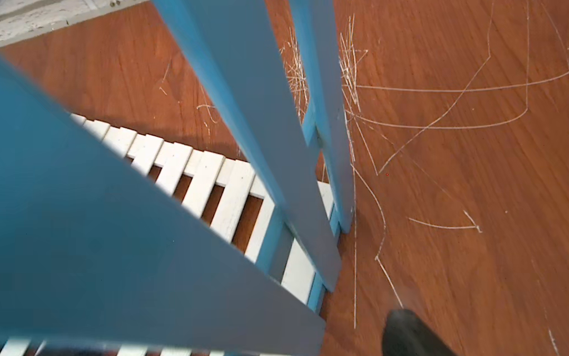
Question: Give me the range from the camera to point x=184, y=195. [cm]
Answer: 32.6 cm.

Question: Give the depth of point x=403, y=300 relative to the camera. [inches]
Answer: 10.4 in.

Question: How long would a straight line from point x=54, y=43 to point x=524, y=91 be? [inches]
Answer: 20.4 in.

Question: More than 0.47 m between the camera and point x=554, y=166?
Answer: No.

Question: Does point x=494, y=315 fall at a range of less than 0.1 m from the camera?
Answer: No.

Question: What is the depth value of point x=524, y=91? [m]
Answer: 0.298 m.

